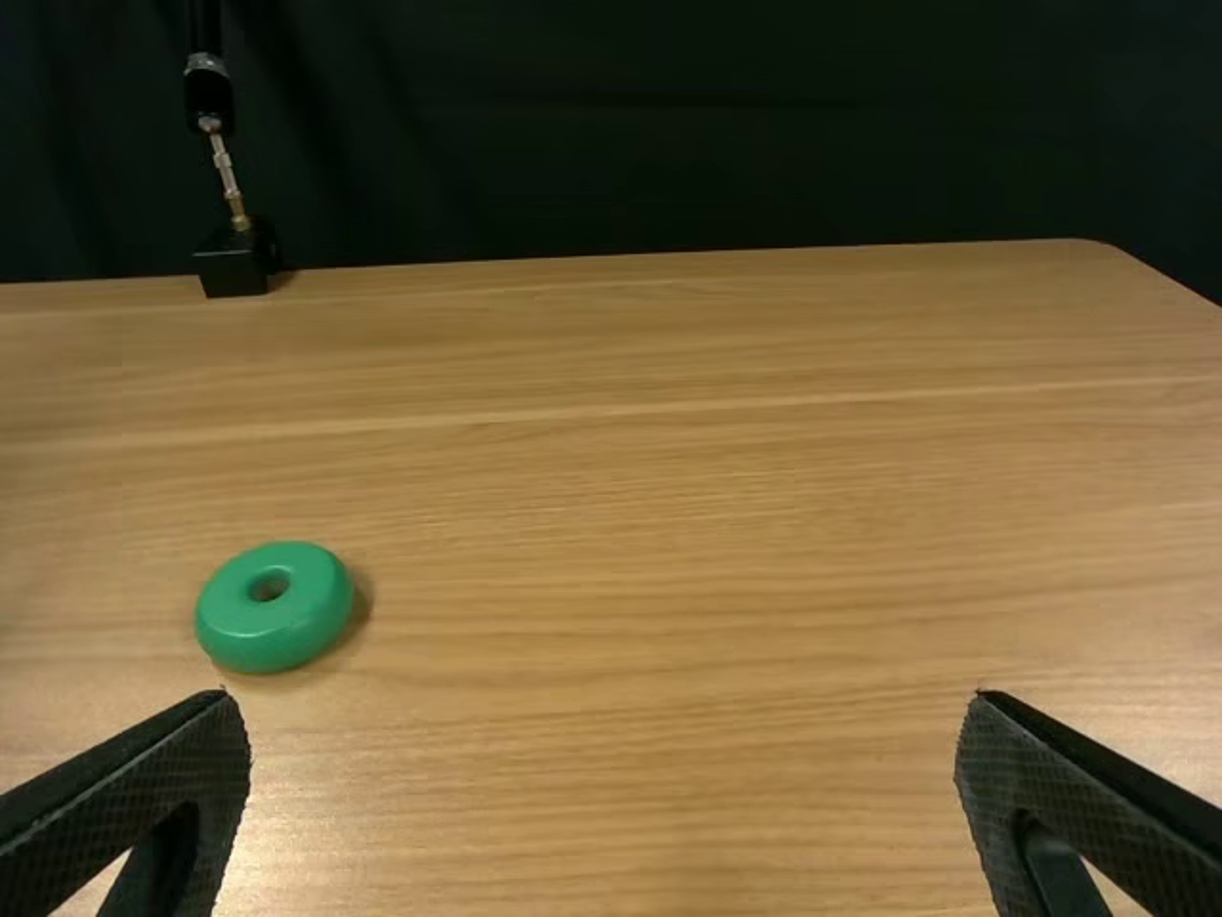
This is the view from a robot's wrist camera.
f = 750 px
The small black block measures 6 cm across.
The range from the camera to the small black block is 54 cm.
